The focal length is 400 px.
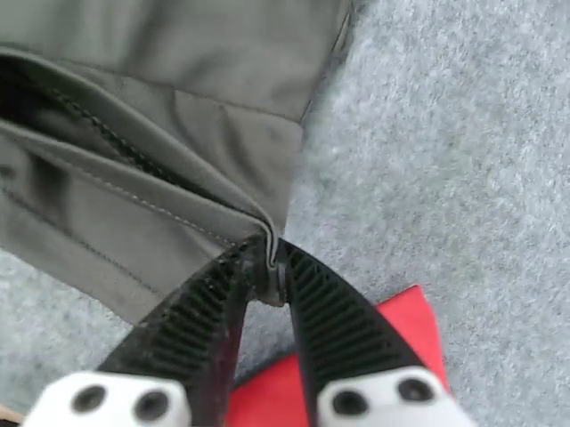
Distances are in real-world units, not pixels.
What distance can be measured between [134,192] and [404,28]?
0.151 m

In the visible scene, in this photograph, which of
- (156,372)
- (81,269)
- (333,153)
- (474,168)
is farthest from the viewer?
(474,168)

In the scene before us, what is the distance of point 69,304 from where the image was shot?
0.606ft

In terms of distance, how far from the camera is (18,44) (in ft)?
0.518

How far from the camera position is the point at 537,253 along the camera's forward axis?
26.3 centimetres

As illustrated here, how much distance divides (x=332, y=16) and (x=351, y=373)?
162 mm

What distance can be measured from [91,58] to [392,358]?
0.159m

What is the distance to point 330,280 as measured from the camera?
112 mm

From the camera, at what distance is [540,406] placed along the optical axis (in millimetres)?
304

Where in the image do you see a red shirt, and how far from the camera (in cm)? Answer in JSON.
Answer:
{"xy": [417, 313], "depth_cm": 22.6}

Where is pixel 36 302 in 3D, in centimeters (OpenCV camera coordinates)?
(-10.8, 4.2, 18.0)

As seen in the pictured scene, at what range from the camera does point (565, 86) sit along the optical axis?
239mm

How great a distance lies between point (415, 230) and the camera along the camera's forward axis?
23.0 centimetres

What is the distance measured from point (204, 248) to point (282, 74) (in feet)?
0.292

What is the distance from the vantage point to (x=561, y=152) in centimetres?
24.9

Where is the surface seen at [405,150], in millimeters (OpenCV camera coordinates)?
(67, -31, 216)

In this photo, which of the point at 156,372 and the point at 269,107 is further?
the point at 269,107
